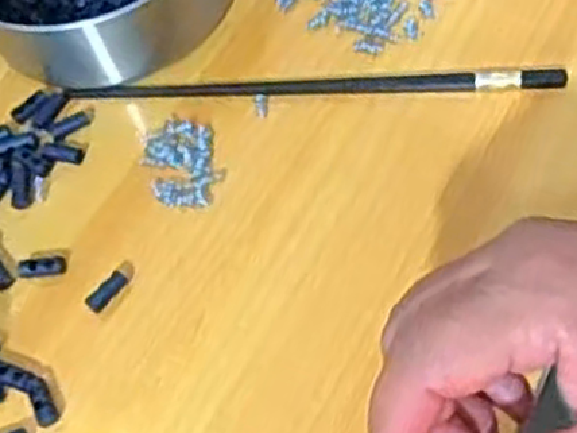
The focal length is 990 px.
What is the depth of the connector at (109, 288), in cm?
40.5
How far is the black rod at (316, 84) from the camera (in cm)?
45.4
